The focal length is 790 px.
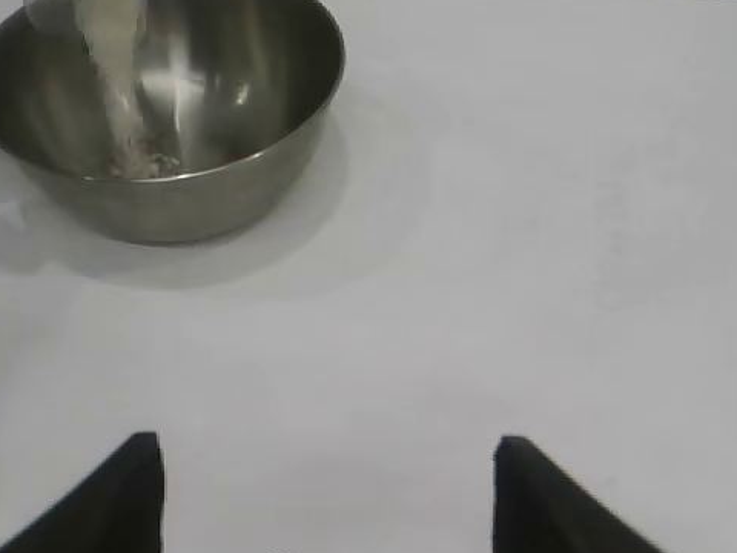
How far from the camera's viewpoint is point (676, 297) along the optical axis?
0.434m

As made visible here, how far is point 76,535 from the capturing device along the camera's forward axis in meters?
0.087

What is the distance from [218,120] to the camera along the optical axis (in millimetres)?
520

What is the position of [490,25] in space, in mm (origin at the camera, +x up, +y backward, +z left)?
(193, -614, -93)

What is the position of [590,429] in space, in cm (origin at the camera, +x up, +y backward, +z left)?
(-7.3, -38.0, -10.5)

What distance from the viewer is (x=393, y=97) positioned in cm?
55.3

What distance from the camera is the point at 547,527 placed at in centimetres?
9.7

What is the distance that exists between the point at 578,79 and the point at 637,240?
0.159m

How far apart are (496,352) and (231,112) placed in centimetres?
24.3

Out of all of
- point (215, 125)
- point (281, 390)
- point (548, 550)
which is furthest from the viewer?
point (215, 125)

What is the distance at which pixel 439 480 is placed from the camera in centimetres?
36.1

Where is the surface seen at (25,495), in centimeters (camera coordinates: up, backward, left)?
(-9.9, -35.2, 15.6)

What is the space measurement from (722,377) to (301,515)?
21.8 centimetres

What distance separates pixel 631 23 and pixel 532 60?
0.308ft

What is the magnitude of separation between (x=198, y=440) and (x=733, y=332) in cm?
27.7

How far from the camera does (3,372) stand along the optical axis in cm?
39.6

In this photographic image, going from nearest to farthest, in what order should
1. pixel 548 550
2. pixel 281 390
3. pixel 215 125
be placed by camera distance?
1. pixel 548 550
2. pixel 281 390
3. pixel 215 125

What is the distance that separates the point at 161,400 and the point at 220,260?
9.6 centimetres

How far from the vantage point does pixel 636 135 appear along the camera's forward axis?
52.5 centimetres

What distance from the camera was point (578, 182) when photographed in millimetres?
495

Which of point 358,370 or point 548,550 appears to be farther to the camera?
point 358,370

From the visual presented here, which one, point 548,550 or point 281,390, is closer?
point 548,550

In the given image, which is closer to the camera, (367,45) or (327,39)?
(327,39)
